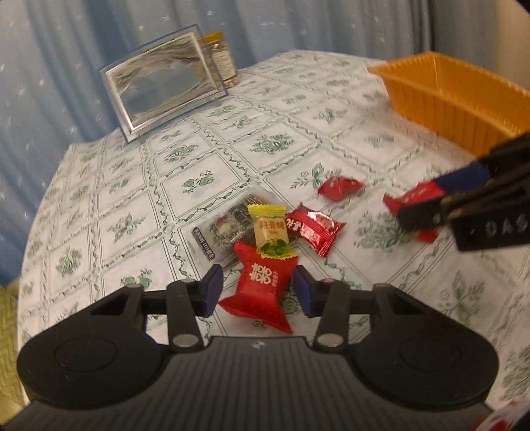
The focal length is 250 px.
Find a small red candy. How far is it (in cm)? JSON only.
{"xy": [340, 188], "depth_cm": 20.0}
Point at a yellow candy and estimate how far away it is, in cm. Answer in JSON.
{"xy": [268, 229], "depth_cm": 17.6}
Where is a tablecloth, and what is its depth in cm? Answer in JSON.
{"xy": [185, 139], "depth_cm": 36.2}
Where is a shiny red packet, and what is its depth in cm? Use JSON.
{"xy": [313, 229], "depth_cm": 18.0}
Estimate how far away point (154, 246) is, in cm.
22.6
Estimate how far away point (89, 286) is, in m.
0.21
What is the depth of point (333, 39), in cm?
78.1
